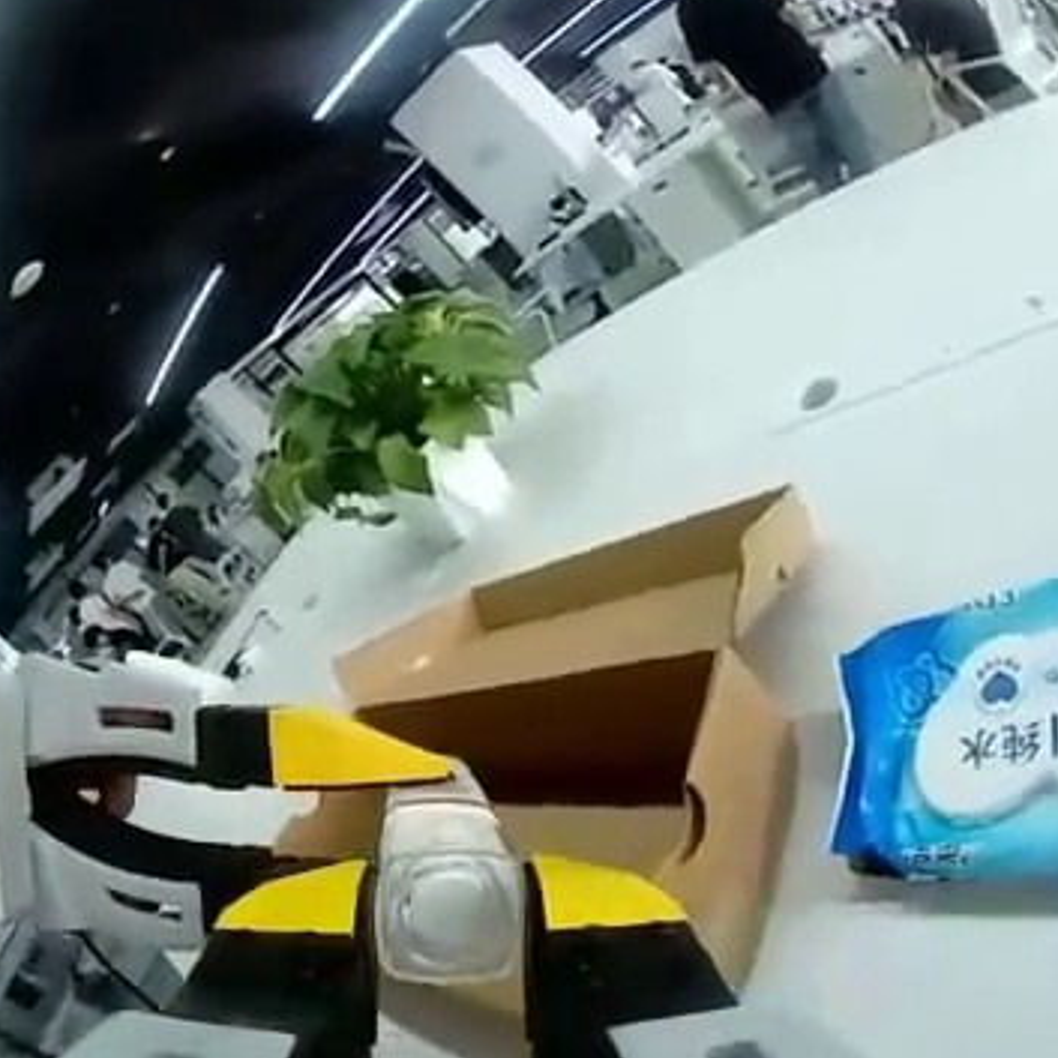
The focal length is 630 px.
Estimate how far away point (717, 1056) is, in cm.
4.8
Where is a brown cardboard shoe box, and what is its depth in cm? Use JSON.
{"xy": [642, 753], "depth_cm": 30.5}
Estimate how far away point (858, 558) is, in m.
0.308
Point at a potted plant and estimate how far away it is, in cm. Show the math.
Pixel: (388, 394)
Endpoints: (277, 402), (492, 419)
Apparent size = √((492 − 277)² + (419 − 402)²) = 216 px
Actual size ≈ 24.9 cm
Distance = focal length × actual size ÷ apparent size = 630 × 24.9 ÷ 216 = 72.6 cm
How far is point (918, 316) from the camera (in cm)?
38.4
